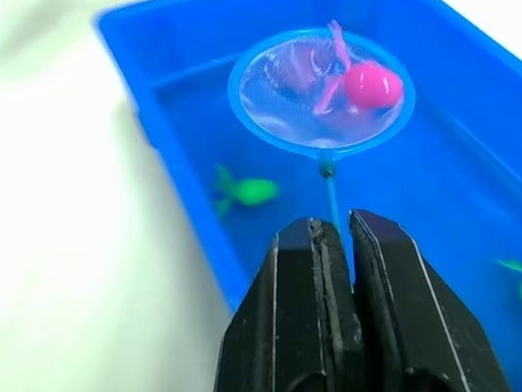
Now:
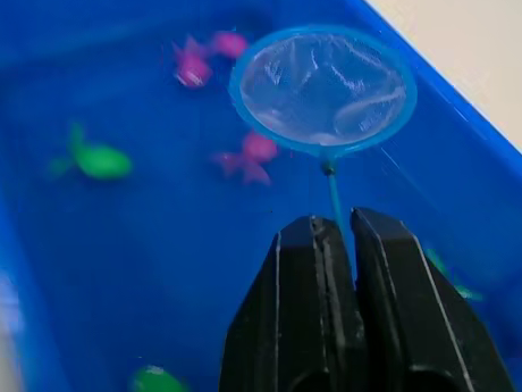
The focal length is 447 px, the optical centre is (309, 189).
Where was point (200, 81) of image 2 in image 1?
[311, 90]
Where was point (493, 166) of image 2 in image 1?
out of view
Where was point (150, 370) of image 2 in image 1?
hidden
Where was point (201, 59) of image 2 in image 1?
hidden
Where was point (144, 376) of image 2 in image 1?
hidden
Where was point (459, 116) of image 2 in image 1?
out of view
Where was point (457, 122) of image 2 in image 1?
out of view
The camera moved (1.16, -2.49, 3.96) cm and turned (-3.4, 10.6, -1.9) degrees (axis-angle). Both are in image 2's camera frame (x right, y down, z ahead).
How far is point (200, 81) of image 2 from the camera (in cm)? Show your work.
Match in image 1: (311, 90)
Lens distortion: small
Without the rotation = (311, 90) rotated by (3.4, -10.6, 1.9) degrees = (231, 59)
Shift in x = 231 − 200 = 31 px
Pixels from centre = 231 − 309 = -78 px
Depth = (focal length × move right − pixels from centre × move ahead) ÷ shift = (447 × 1.16 − (-78) × 3.96) ÷ 31 = (518.52 − (-308.88)) ÷ 31 = 827.4 ÷ 31 = 26.7 cm
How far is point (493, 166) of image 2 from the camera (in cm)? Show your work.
Match in image 1: out of view, so can't triangulate
Depth ≈ 20.0 cm
